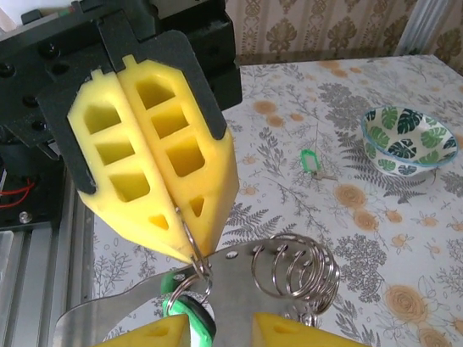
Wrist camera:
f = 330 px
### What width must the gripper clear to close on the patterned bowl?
approximately 0.12m

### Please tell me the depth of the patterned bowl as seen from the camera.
approximately 0.48m

